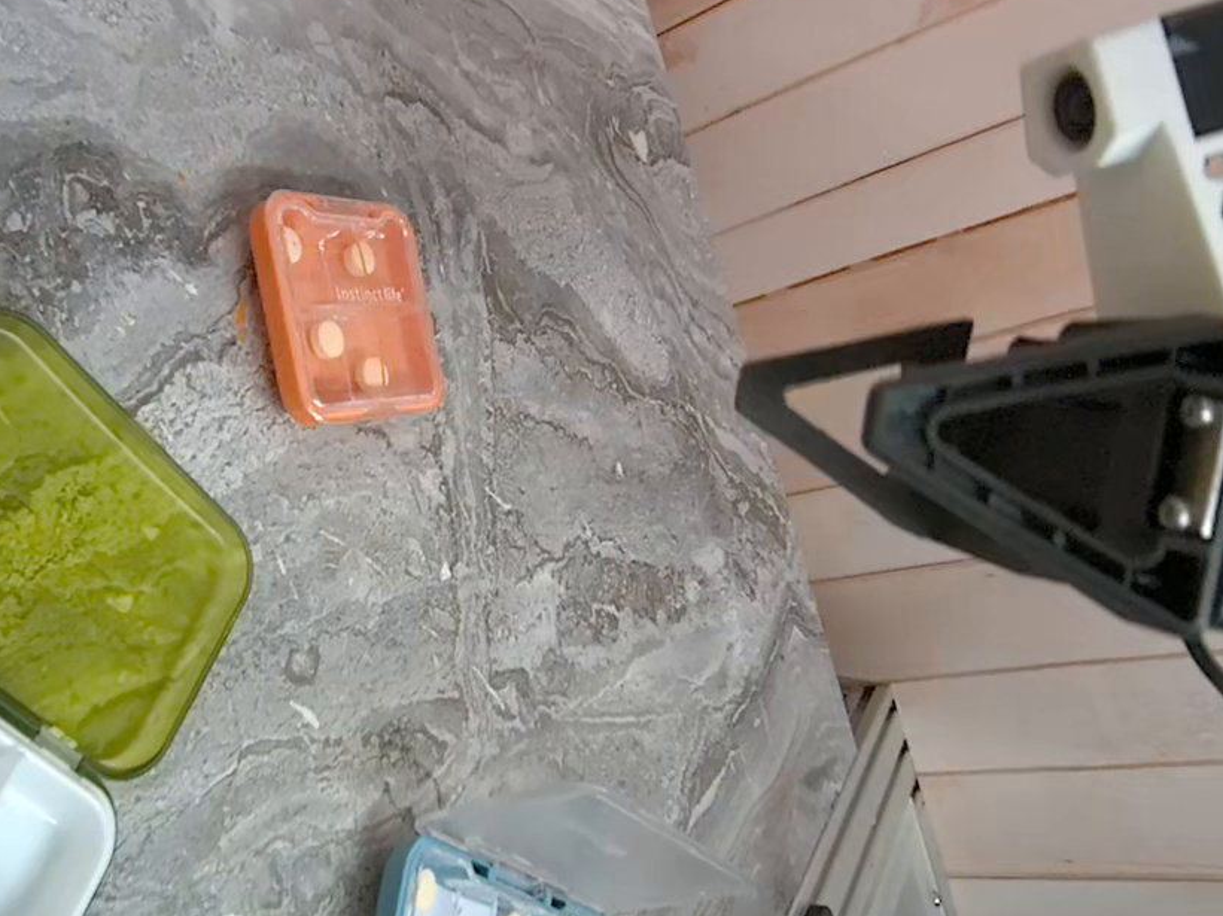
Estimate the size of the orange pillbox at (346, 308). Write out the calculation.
True size ≈ 6.8 cm
Opposite edges: (325, 196), (367, 419)
Apparent size = √((367 - 325)² + (419 - 196)²) = 227 px
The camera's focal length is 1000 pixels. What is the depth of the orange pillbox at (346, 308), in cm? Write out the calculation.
Distance = focal length × true size / apparent size = 1000 × 6.8 / 227 = 30.0 cm
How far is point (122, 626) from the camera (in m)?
0.254
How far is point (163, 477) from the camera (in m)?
0.263
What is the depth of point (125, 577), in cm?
25.7
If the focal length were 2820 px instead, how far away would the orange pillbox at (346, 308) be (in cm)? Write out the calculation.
Distance = focal length × true size / apparent size = 2820 × 6.8 / 227 = 84.5 cm
